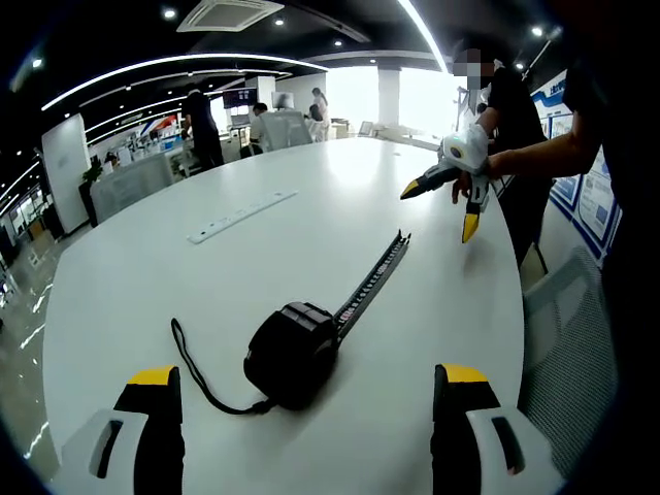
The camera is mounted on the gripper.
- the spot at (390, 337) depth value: 22.8 centimetres.
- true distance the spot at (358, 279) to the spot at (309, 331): 17.1 centimetres.
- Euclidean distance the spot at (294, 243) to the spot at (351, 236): 10.1 centimetres.
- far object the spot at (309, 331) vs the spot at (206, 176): The spot at (206, 176).
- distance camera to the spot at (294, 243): 37.3 centimetres.
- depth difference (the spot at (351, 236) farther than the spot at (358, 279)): 8.5 centimetres.
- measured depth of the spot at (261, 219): 44.9 centimetres.
